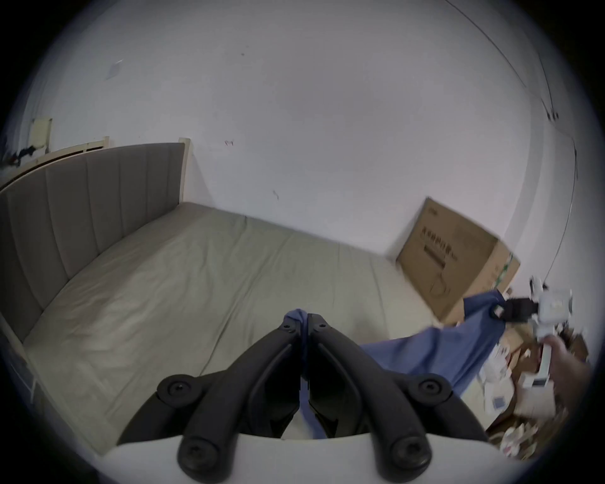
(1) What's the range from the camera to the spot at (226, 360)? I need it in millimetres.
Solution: Roughly 316 mm from the viewpoint.
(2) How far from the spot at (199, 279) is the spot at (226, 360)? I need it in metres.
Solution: Straight line: 0.272 m.
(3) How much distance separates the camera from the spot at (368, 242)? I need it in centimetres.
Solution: 112.9 cm, roughly.
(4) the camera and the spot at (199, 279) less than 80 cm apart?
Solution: Yes.
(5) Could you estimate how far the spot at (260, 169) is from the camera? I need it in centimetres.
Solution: It's about 91.1 cm away.
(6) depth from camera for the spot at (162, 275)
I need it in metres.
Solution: Roughly 0.440 m.
